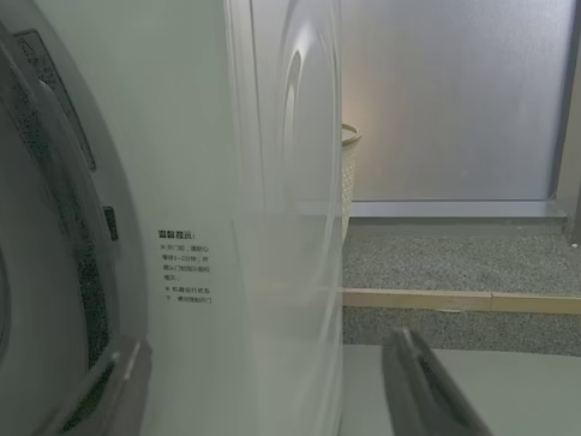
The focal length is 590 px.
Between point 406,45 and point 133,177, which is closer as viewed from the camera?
point 133,177

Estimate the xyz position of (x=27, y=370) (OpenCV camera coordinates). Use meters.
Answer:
(-0.166, 0.095, 0.358)

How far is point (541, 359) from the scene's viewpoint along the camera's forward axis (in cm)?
103.7

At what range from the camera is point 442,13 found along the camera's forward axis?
1222 mm

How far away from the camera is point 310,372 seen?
0.550 m

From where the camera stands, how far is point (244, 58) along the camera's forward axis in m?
0.322

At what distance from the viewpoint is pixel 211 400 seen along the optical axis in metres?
0.377

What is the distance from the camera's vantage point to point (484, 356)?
105.2 cm

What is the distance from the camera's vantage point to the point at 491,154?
4.286 feet

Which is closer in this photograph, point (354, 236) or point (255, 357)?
point (255, 357)

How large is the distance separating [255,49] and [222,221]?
9.8 centimetres

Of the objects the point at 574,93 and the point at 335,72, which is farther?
the point at 574,93

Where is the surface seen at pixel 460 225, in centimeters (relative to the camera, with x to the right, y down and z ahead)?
(36.8, 1.6, 131.8)

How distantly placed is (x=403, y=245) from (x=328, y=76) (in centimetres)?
72.1

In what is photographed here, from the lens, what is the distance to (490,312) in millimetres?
1042

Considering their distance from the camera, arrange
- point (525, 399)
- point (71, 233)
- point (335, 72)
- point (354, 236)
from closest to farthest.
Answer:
point (71, 233) → point (335, 72) → point (525, 399) → point (354, 236)

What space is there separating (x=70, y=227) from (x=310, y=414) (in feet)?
1.144

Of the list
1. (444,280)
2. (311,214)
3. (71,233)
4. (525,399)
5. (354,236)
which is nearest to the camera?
(71,233)

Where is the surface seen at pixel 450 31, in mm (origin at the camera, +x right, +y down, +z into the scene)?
(317, -372, 1231)

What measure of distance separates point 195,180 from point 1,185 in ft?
0.337

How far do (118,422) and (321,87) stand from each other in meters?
0.490

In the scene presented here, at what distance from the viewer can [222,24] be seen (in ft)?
0.967

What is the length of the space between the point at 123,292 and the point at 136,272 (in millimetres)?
20
